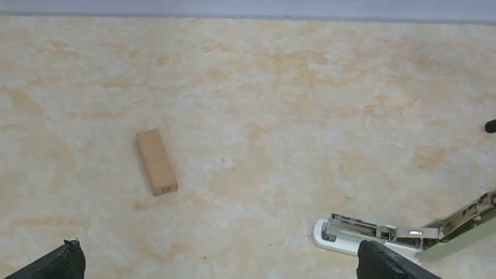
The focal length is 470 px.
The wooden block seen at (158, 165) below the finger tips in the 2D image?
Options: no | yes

no

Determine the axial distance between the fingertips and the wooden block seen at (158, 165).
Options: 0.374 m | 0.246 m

0.246 m

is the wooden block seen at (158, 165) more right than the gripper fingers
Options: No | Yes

No

